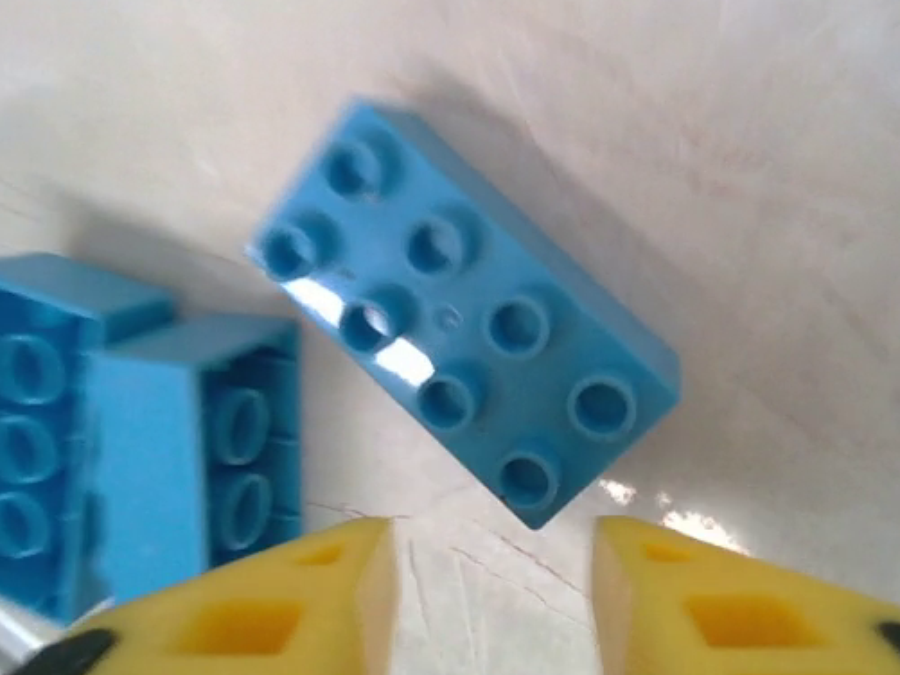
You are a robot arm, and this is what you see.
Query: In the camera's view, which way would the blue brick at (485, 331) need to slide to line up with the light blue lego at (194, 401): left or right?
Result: left
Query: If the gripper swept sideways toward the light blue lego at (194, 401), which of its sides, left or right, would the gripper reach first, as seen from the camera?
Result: right
